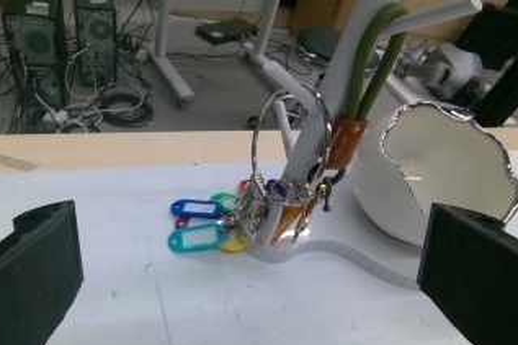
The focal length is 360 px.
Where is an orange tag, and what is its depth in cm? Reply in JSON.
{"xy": [350, 128], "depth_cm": 21.8}
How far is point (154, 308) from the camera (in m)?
0.256
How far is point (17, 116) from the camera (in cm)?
132.0
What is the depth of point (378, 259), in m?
0.314
